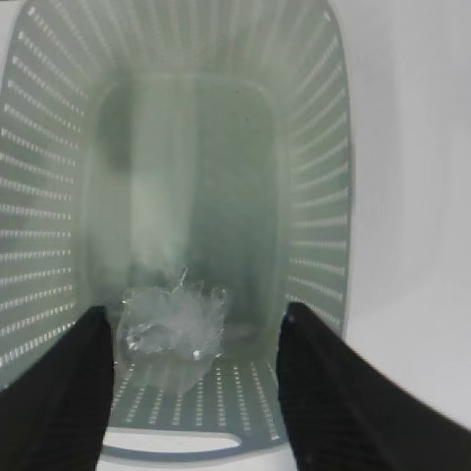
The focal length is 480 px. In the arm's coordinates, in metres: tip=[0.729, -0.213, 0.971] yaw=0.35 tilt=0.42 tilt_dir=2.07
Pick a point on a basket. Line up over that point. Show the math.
Basket: pixel (40, 226)
Spot straight below the gripper: (205, 254)
Gap right in the picture ≈ -0.088 m
Gap up in the picture ≈ 0.018 m
Picture right, in the arm's axes = (cos(yaw), sin(yaw)) = (cos(0.35), sin(0.35)) = (0.939, 0.343)
Picture up, in the arm's axes = (-sin(yaw), cos(yaw)) = (-0.343, 0.939)
Move = gap right × picture right + gap up × picture up = -0.088 × (0.939, 0.343) + 0.018 × (-0.343, 0.939) = (-0.089, -0.013) m
New position = tip + move = (0.729, -0.213) + (-0.089, -0.013) = (0.640, -0.226) m
Length of the move = √((-0.089)² + (-0.013)²) = 0.090 m
Lined up already (within 0.02 m)? 0.090 ≥ 0.02, so no
